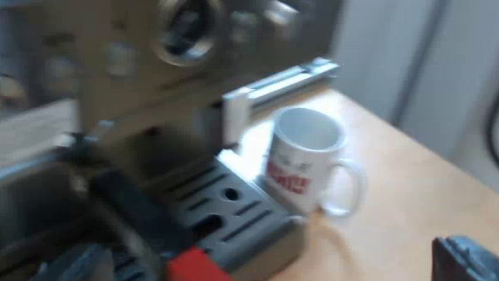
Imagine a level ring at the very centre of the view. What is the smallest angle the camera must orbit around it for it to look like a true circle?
53 deg.
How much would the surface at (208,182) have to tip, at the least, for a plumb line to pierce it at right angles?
0 deg.
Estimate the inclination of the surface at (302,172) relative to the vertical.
3 deg.
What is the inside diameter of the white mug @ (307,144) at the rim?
78mm.
